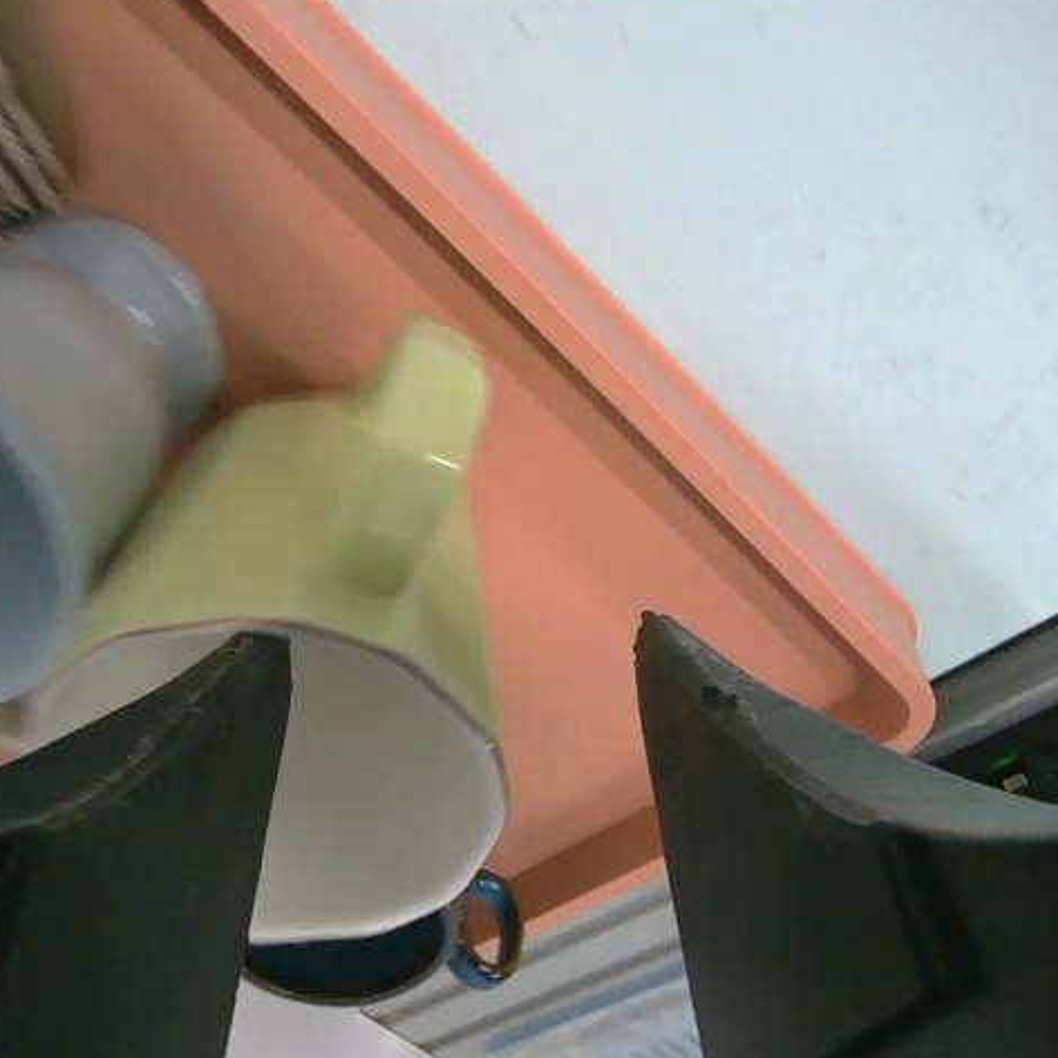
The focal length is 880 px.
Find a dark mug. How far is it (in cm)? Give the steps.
Pixel: (356, 971)
Edges: (282, 996), (521, 918)
Apparent size = √((521 - 282)² + (996 - 918)²) = 251 px
True size ≈ 8.1 cm
Depth = focal length × true size / apparent size = 880 × 8.1 / 251 = 28.4 cm
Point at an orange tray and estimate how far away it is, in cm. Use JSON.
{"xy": [247, 130], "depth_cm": 20.3}
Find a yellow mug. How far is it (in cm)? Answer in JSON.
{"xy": [370, 824], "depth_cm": 16.9}
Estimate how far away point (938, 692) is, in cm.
29.6
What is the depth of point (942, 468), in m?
0.25
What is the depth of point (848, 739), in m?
0.09
